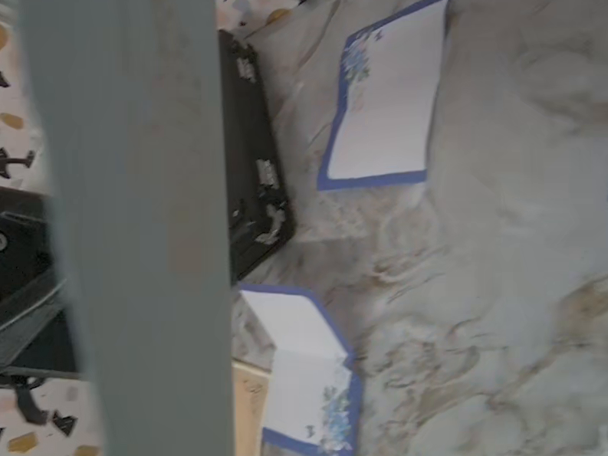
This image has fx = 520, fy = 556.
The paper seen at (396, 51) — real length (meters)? 0.162 m
